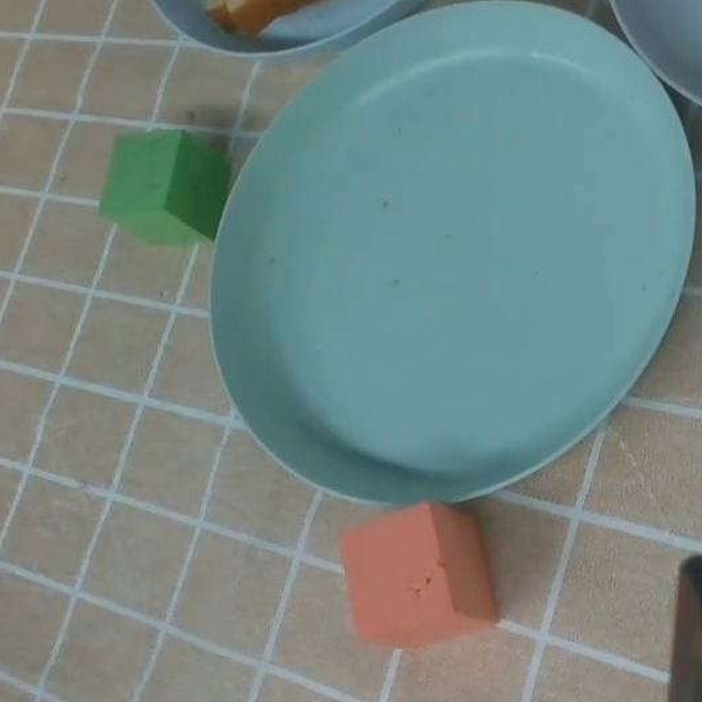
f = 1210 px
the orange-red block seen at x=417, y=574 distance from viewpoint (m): 0.370
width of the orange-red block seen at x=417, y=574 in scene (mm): 45
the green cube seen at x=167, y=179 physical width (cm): 4.8
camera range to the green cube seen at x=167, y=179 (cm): 47.3
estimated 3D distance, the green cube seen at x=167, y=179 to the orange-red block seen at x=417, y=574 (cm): 19.4
